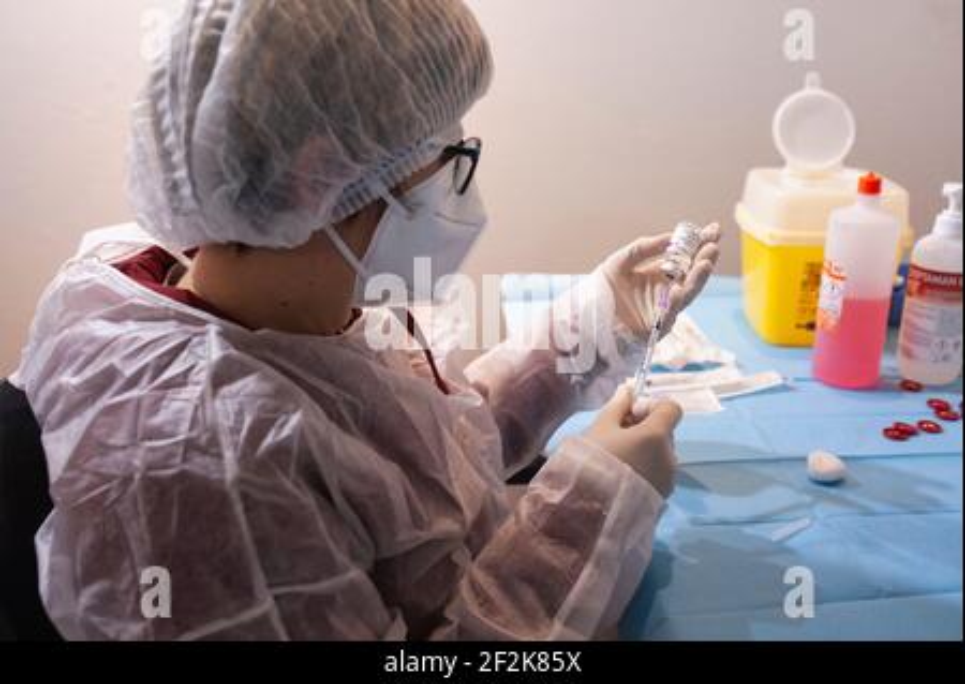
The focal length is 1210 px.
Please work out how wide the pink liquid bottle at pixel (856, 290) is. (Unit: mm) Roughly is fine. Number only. 66
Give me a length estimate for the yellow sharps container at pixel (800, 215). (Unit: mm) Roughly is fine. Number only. 275
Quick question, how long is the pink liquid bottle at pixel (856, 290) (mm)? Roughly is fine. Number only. 206
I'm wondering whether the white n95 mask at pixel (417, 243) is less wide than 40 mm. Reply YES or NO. NO
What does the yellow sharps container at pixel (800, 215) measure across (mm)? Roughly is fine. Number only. 189
